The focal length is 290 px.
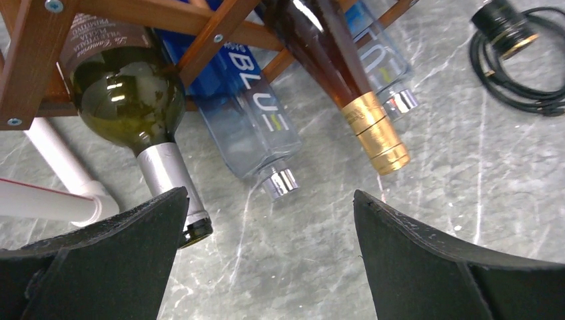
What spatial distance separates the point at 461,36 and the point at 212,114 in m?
0.388

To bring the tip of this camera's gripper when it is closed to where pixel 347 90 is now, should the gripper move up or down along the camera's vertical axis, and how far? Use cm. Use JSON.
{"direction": "up", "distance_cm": 7.4}

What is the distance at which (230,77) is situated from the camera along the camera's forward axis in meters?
0.268

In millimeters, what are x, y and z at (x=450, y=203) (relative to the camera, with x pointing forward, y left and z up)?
(360, -212, -52)

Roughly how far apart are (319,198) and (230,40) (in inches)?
8.07

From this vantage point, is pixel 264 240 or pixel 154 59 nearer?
pixel 154 59

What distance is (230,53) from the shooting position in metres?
0.282

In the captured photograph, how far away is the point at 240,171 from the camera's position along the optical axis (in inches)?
10.83

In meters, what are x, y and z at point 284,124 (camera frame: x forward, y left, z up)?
(0.287, -0.003, 0.037)

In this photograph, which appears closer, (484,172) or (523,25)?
(523,25)

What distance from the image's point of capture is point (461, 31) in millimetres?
424

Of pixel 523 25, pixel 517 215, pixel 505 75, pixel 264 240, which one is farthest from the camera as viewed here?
pixel 505 75

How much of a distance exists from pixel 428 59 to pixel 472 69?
6.5cm

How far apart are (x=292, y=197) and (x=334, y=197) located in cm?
5.1

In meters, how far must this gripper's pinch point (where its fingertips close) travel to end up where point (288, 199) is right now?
0.204

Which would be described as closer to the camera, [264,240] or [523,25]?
[523,25]

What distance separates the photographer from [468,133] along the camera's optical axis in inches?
15.14

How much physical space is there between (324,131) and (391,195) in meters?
0.117

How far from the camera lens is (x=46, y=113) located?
0.698 ft

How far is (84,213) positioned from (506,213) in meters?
0.480

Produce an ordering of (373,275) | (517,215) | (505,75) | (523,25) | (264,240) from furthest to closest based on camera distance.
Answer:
(505,75) → (517,215) → (264,240) → (523,25) → (373,275)

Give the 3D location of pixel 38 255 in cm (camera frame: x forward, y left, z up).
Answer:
(6.1, 5.2, -2.0)

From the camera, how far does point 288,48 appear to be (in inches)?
9.69

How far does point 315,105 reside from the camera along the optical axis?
382mm

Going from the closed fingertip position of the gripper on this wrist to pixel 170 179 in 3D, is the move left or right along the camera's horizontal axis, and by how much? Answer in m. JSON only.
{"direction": "left", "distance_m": 0.067}

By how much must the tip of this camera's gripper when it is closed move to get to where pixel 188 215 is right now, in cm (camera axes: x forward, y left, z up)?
(3.2, 5.3, -1.6)

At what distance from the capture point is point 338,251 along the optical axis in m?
0.339
